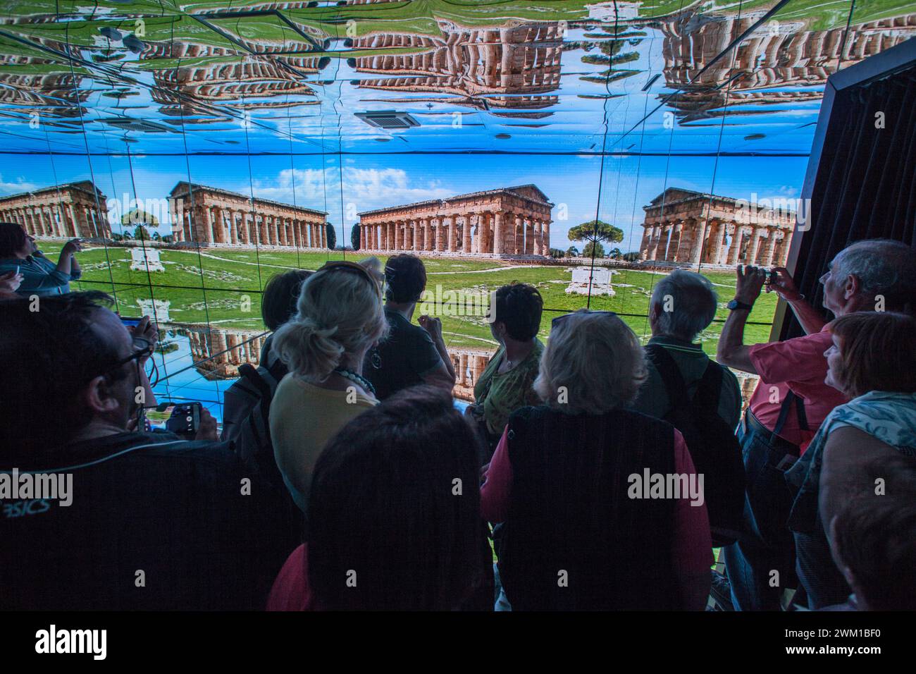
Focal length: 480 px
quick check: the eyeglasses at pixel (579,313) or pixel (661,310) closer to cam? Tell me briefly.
The eyeglasses at pixel (579,313), it seems.
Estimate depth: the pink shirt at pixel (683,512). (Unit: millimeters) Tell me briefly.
I'd say 962 mm.
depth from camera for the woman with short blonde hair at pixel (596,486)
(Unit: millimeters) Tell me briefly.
Its depth is about 950 mm.
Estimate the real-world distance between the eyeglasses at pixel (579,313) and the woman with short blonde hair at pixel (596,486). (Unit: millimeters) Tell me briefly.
I get 370 mm.
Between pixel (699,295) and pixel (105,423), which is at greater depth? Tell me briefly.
Pixel (699,295) sits farther back.
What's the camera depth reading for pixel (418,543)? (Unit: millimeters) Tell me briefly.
Approximately 792 mm.
